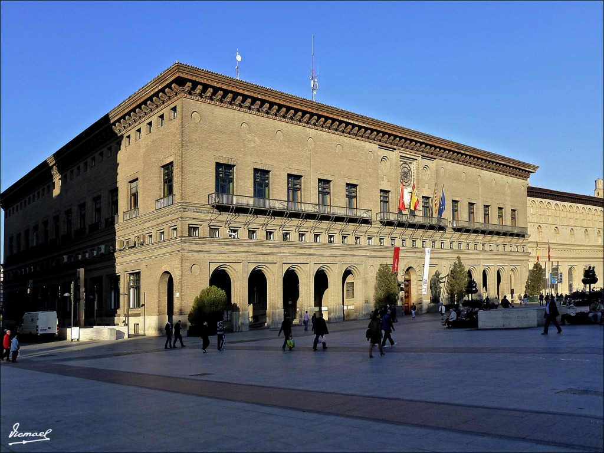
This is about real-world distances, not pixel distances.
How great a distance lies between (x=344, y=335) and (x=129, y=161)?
2736cm

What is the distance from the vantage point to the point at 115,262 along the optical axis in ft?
179

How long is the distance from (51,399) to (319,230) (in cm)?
3923

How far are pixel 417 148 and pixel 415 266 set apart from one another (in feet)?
43.4

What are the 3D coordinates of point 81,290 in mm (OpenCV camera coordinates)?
(-17454, 5070, 46125)

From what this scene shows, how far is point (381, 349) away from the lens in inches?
867

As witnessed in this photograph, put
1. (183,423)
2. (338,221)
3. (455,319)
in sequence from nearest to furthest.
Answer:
1. (183,423)
2. (455,319)
3. (338,221)

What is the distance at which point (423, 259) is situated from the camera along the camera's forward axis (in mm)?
63781

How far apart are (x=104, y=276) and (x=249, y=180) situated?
63.4 ft

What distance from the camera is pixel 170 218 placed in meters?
45.0

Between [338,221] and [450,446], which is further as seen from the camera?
[338,221]

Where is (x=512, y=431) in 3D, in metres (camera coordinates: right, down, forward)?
(3.45, 3.36, 9.54)

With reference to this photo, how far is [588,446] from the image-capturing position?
8.58 meters

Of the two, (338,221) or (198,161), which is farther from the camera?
(338,221)

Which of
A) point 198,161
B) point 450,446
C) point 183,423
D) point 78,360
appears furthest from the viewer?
point 198,161

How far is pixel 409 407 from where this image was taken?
11.9 metres

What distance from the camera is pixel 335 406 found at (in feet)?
41.0

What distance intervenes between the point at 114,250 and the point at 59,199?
1795 centimetres

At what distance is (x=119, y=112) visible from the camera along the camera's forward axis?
52.7m

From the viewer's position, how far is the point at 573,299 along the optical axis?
149 ft

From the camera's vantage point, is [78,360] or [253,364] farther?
[78,360]

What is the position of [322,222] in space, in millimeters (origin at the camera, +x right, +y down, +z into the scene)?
(1861, -405, 53250)

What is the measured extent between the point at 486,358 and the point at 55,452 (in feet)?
43.3
